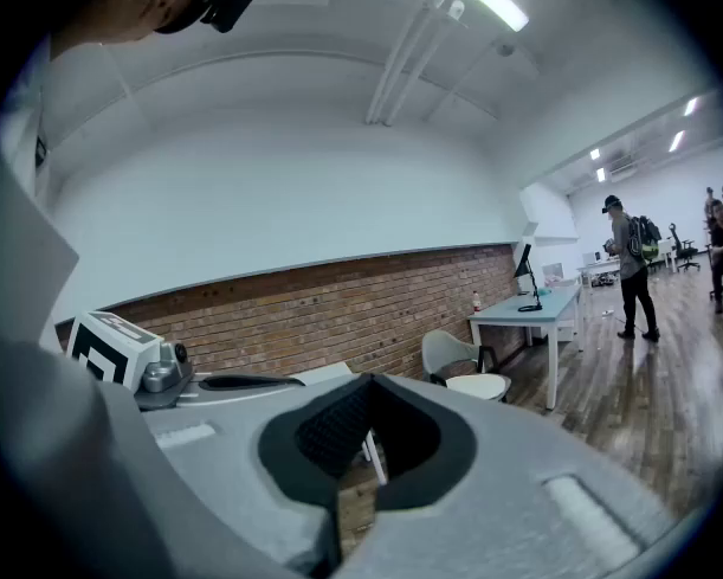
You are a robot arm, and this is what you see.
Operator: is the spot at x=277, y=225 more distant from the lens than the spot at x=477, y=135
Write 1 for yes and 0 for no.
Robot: 0
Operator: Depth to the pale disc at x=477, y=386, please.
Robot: 0.90 m
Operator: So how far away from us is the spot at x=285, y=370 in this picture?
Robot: 1.07 m
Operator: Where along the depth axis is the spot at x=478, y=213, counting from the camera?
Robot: 1.62 m
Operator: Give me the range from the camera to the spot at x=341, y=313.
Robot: 1.22 m
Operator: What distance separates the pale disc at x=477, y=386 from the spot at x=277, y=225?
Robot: 1.60 m
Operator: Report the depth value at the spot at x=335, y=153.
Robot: 1.20 m
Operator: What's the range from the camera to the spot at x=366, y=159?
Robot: 1.28 m
